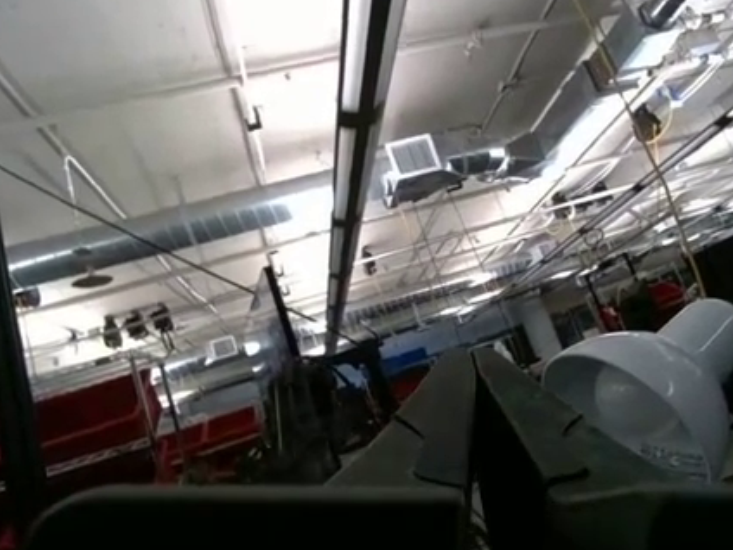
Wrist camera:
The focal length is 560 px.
1. How much distance lies between the spot at <407, 248> and the spot at <25, 434>, point to point in feet? A rough figure will do.
15ft.
2. Camera-to-spot at <407, 248> range in feet? A rough figure will do.
17ft.
3. Of the two, the spot at <460, 326> and the spot at <25, 434>, which one is farther back?
The spot at <460, 326>.
